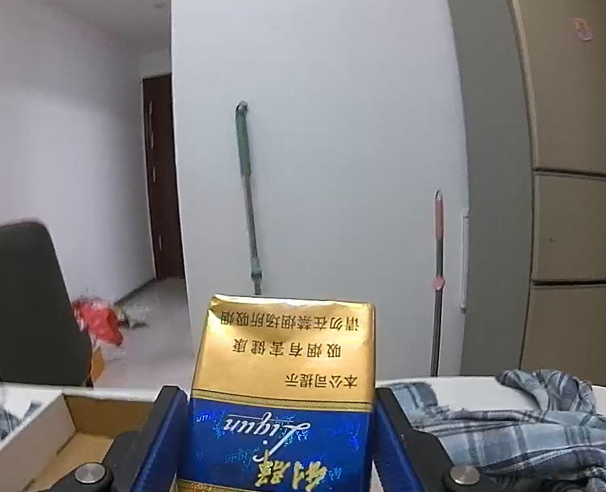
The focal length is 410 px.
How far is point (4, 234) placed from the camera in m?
0.800

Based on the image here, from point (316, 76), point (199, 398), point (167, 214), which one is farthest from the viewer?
point (167, 214)

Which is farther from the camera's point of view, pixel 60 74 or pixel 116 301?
pixel 116 301

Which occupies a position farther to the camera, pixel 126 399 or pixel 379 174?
pixel 379 174

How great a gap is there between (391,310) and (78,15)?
3.132m

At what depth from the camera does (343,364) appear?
0.111 meters

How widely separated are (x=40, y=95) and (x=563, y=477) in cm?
295.5

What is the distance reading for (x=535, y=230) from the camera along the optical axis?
79.9 cm

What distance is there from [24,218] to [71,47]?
1.421m

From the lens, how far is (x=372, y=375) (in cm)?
10.9

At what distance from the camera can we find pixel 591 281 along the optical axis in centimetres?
78.9

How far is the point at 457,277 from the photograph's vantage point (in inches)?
51.45

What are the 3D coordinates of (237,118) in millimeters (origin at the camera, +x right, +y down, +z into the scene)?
(-202, -413, 1247)

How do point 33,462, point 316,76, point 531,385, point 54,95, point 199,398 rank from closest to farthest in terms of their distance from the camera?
point 199,398
point 33,462
point 531,385
point 316,76
point 54,95

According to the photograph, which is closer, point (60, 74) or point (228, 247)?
point (228, 247)

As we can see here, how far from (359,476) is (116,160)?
3723mm

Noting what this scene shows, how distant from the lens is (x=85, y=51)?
267.3 cm

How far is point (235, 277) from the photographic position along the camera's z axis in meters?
1.329

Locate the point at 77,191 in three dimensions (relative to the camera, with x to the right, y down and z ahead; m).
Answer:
(-1.655, -0.441, 2.666)

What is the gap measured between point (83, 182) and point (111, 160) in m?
0.520

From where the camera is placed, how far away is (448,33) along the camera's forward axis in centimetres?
118.3

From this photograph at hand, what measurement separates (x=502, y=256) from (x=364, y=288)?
1.564 feet

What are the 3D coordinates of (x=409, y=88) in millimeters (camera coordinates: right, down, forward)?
(348, -517, 1224)
